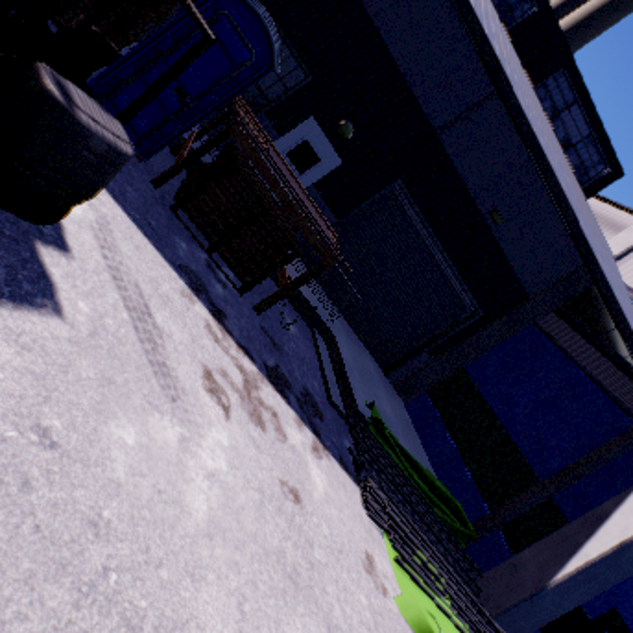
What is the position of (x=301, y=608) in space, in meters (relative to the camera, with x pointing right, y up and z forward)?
(-0.13, -2.65, 5.68)

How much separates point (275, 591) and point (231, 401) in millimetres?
2246

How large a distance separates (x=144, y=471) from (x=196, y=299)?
365 centimetres

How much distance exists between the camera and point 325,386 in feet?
38.8

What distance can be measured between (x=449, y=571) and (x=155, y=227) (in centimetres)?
774

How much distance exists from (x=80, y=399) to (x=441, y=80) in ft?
43.8

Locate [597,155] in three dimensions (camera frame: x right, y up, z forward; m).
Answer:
(9.50, 5.50, 19.47)

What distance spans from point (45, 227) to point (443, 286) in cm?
1383

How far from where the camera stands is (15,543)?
3210 millimetres

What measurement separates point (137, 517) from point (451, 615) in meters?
7.29

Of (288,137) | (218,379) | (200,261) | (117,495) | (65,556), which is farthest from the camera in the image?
(288,137)

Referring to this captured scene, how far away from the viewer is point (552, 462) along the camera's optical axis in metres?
14.4

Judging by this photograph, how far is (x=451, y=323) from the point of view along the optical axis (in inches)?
719

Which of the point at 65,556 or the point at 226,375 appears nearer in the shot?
the point at 65,556

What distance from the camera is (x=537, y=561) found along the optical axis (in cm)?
1260

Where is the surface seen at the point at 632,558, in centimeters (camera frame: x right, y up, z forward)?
(627, -473, 1207)

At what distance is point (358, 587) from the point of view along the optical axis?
7277 millimetres

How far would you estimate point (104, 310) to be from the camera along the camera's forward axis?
549 cm

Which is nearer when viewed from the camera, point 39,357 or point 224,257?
point 39,357

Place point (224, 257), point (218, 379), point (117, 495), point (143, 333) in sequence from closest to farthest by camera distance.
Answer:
point (117, 495), point (143, 333), point (218, 379), point (224, 257)

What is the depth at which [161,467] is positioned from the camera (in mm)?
4873

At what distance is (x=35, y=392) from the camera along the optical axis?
4011 millimetres

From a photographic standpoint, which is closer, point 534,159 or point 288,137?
point 534,159
